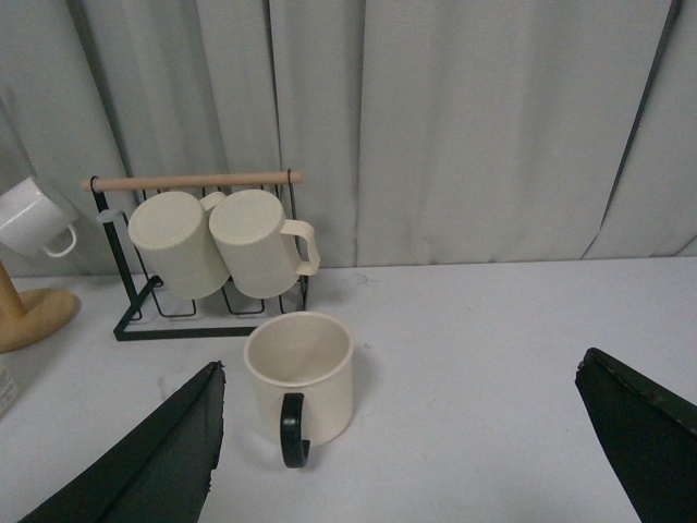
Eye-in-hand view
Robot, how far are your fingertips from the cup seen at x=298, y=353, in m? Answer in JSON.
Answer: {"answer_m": 0.346}
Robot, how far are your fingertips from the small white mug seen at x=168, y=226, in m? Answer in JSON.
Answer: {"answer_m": 0.371}
